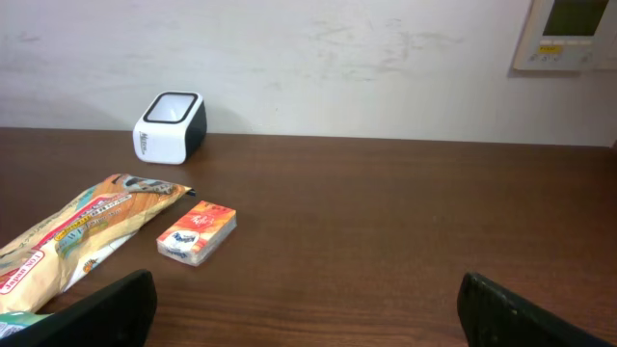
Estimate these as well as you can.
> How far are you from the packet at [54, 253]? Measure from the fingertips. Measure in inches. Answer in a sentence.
That's about 11.7 inches.
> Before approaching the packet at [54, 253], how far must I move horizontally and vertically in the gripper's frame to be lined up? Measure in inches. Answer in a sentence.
It's 9.0 inches to the left and 4.5 inches down in the gripper's frame.
